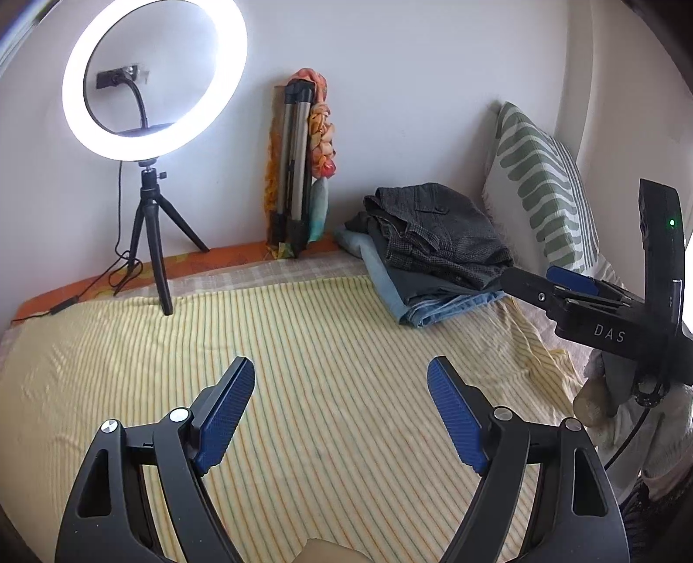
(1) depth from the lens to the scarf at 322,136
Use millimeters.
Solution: 358 mm
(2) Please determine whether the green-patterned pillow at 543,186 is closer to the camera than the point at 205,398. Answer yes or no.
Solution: no
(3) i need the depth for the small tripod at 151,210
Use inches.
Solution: 11.3 in
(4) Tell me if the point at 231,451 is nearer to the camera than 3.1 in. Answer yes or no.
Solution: no
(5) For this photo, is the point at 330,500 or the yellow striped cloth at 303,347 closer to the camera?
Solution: the point at 330,500
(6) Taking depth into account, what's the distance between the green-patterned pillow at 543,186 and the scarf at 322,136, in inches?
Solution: 21.7 in
